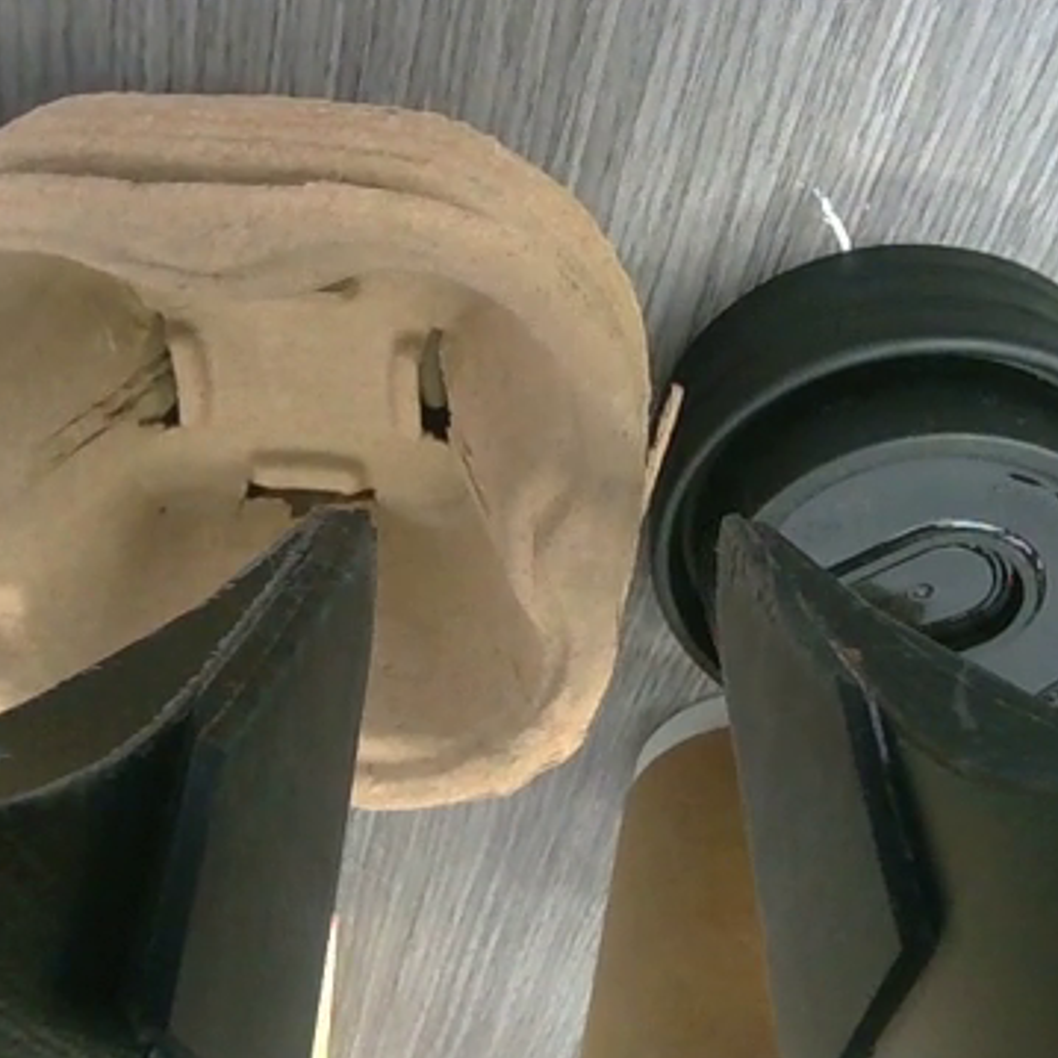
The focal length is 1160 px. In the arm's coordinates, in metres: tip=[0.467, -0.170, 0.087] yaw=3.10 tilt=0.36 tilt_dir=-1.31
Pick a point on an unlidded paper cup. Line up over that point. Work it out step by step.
Unlidded paper cup: pixel (679, 1021)
Where the gripper would land: (547, 509)
Offset right in the picture ≈ 0.023 m
Offset up in the picture ≈ -0.092 m
Picture right, in the arm's axes = (cos(yaw), sin(yaw)) = (cos(3.10), sin(3.10)) = (-0.999, 0.042)
Picture up, in the arm's axes = (-sin(yaw), cos(yaw)) = (-0.042, -0.999)
Move = offset right × picture right + offset up × picture up = 0.023 × (-0.999, 0.042) + (-0.092) × (-0.042, -0.999) = (-0.019, 0.093) m
Target = tip + move = (0.467, -0.170) + (-0.019, 0.093) = (0.448, -0.077) m
Length of the move = √((-0.019)² + 0.093²) = 0.095 m
Lined up already (within 0.02 m)? 0.095 ≥ 0.02, so no
